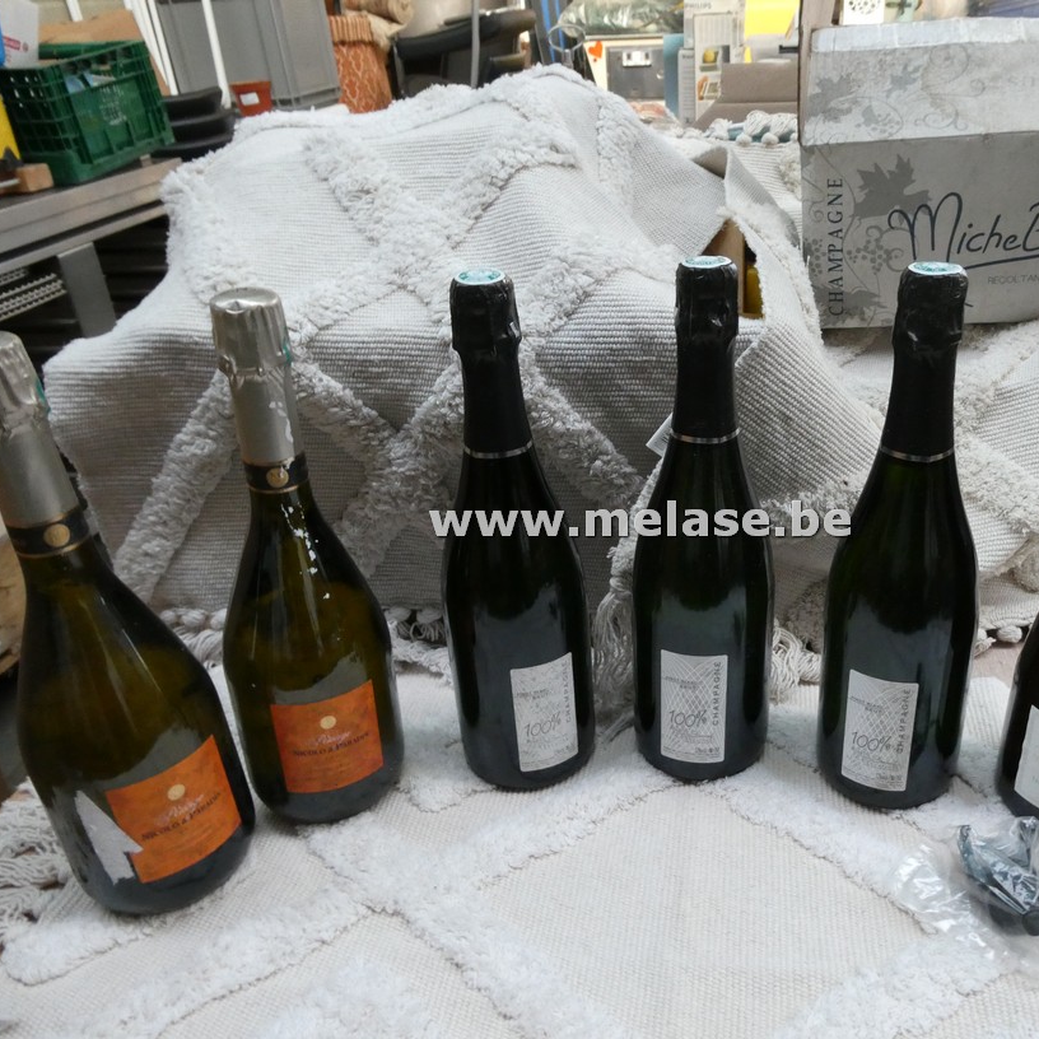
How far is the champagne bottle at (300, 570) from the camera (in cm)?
55.6
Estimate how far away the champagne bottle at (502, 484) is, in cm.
57.6
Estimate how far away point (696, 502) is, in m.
0.53
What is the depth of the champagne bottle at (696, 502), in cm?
57.6
